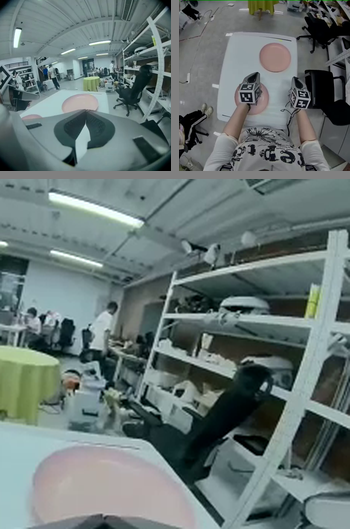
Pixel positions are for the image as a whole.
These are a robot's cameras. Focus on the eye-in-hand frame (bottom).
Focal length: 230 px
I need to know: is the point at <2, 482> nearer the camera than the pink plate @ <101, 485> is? yes
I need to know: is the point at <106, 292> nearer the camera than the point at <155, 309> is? no
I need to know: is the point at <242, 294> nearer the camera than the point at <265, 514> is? no
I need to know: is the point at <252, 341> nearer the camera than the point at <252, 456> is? no
